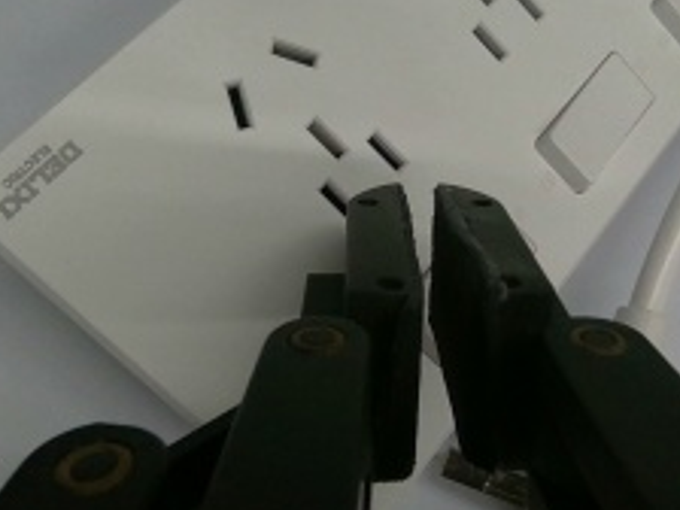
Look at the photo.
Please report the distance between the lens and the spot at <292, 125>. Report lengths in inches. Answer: ~4.4 inches.
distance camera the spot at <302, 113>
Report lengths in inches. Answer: ~4.4 inches.
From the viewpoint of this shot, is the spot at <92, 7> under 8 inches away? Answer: Yes.
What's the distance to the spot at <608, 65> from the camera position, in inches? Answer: ~5.1 inches.
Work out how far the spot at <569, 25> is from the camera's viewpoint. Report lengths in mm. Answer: ~129 millimetres.
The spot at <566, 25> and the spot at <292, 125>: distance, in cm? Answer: ~6.1 centimetres.
